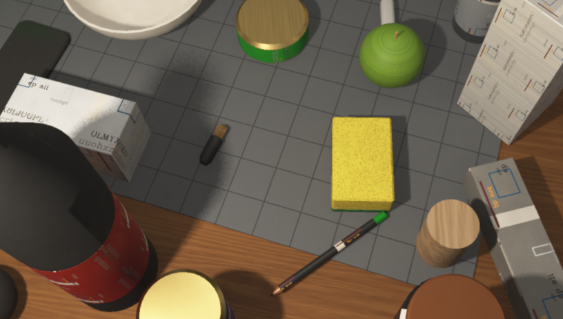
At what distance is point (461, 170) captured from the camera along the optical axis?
2.175 ft

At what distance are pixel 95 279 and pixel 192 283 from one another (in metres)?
0.081

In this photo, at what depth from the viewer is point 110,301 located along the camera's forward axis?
0.581 m

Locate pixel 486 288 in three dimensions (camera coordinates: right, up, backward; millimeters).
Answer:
(154, -97, -466)

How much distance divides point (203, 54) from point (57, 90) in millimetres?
177

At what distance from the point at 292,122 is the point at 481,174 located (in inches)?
8.26

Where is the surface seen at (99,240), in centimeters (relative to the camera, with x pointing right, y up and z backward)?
(-13.9, -6.2, -47.5)

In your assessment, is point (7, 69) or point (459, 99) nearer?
point (459, 99)

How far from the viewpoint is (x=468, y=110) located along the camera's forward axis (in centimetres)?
68.8

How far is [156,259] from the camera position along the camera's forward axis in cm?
63.0

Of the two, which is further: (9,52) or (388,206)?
(9,52)

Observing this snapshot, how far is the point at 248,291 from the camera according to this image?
0.621m

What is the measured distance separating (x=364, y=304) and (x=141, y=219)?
0.812ft

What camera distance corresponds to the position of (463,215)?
0.572 metres

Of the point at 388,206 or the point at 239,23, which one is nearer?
the point at 388,206

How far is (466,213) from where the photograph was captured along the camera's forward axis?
1.877 ft

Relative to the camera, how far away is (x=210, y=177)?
0.671 m
